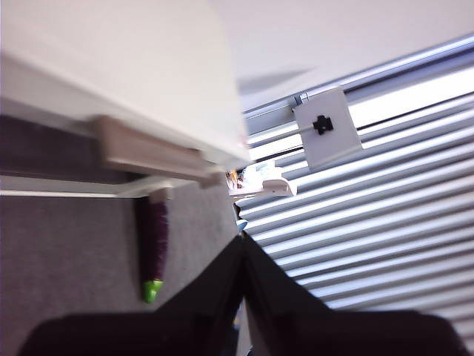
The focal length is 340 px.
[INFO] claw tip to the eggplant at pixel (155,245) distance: 0.383 metres
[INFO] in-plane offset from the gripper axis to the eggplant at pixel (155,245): left by 0.125 metres, down by 0.187 metres
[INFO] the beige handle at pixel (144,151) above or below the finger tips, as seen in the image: above
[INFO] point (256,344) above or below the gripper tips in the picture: below
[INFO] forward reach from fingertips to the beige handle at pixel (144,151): 0.102 metres
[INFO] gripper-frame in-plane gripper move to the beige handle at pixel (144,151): left by 0.063 metres, up by 0.012 metres
